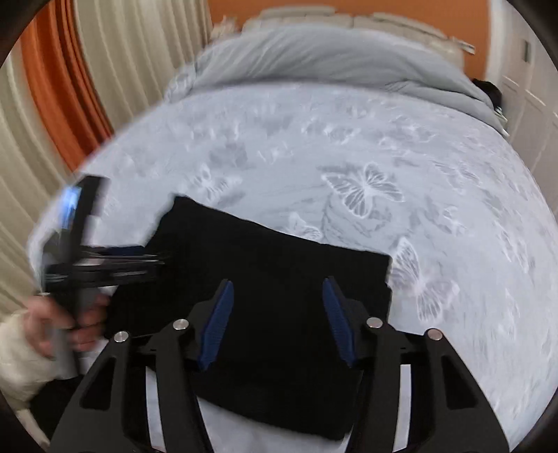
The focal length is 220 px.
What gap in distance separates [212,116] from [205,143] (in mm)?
173

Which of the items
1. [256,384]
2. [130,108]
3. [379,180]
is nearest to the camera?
[256,384]

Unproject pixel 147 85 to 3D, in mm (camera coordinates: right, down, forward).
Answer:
(-1016, -1102, 1179)

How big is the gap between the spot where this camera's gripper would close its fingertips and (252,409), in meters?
0.141

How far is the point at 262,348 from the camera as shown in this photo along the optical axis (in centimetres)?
18.3

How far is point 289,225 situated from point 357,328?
22.3cm

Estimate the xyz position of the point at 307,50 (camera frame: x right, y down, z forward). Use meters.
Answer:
(0.115, -0.680, 0.615)

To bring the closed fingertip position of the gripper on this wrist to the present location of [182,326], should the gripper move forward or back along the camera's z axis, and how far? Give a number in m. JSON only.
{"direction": "back", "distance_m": 0.056}

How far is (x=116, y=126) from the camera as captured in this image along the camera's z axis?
43.02 inches

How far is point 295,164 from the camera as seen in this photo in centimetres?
37.6

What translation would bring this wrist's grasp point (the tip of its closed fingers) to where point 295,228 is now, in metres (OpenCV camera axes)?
(0.023, -0.035, 0.160)

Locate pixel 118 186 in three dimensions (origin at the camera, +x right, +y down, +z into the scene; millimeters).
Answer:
(-385, -98, 411)

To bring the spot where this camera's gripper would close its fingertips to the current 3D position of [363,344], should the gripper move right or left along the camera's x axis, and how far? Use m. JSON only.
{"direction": "right", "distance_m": 0.031}

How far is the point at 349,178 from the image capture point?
13.46 inches

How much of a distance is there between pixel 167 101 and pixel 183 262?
93.3 centimetres

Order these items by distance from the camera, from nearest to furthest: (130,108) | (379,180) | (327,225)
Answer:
(327,225) < (379,180) < (130,108)

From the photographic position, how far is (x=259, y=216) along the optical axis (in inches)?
12.10

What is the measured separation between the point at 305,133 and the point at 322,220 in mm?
253

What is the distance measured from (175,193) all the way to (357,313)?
371mm

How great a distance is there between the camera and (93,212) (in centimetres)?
13.8

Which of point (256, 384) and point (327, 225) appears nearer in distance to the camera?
point (256, 384)

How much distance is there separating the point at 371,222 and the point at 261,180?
190 millimetres

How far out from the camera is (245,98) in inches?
25.51

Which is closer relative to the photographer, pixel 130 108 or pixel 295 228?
pixel 295 228

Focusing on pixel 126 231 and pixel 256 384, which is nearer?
pixel 256 384

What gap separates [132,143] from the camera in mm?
557

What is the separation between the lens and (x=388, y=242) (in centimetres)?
26.0
